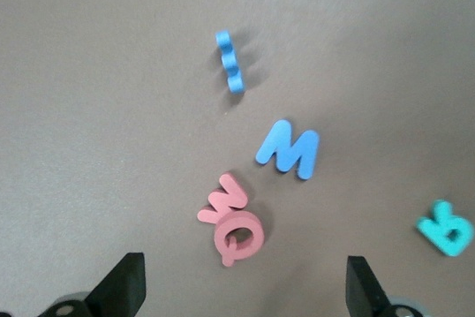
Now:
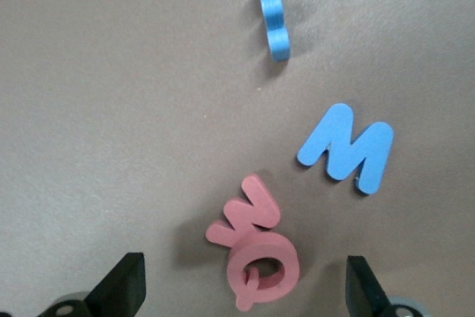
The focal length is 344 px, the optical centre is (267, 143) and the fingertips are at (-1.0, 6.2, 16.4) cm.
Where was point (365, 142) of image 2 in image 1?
[300, 145]
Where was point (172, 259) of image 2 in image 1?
[175, 236]
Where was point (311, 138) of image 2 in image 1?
[264, 144]
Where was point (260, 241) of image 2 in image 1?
[236, 217]
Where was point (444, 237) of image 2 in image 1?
[359, 202]
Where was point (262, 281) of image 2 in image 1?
[239, 244]
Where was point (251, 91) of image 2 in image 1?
[220, 115]
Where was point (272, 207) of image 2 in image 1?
[241, 193]
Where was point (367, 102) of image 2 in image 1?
[300, 118]
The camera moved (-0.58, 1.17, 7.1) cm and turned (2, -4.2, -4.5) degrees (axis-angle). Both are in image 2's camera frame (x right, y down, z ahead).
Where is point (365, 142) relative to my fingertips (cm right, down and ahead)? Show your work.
In image 1: (300, 145)
Lens distortion: small
With the camera's turn undone = (300, 145) rotated by (-2, 4.2, 4.5) degrees = (325, 161)
Disparity in x = 325 - 365 = -40 px
Pixels from centre = 325 - 267 = 58 px
Depth = (focal length · move right - pixels from centre · move ahead) / disparity = (344 · (-0.58) - 58 · 7.1) / (-40) = (-199.52 - 411.8) / (-40) = -611.32 / (-40) = 15.3 cm
Right of the camera = (x - centre x) · depth / focal length = (365 - 267) · 15.3 / 344 = 4.4 cm
Down from the camera = (y - centre y) · depth / focal length = (142 - 143) · 15.3 / 344 = 0.0 cm
From the fingertips = (right, down, depth) - fingertips = (4.4, 0.0, 15.3) - (-1.0, 6.2, 16.4) = (5.4, -6.2, -1.1) cm
Between the fingers? no
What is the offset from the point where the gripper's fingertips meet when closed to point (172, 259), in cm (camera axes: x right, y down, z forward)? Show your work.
In image 1: (175, 236)
Lens distortion: small
With the camera's turn undone = (175, 236) rotated by (-2, 4.2, 4.5) degrees = (193, 241)
Disparity in x = 193 - 172 = 21 px
Pixels from centre = 193 - 267 = -74 px
Depth = (focal length · move right - pixels from centre · move ahead) / disparity = (344 · (-0.58) - (-74) · 7.1) / 21 = (-199.52 - (-525.4)) / 21 = 325.88 / 21 = 15.5 cm
Right of the camera = (x - centre x) · depth / focal length = (172 - 267) · 15.5 / 344 = -4.3 cm
Down from the camera = (y - centre y) · depth / focal length = (259 - 143) · 15.5 / 344 = 5.2 cm
From the fingertips = (right, down, depth) - fingertips = (-4.3, 5.2, 15.5) - (-1.0, 6.2, 16.4) = (-3.3, -1.0, -0.9) cm
Between the fingers? maybe
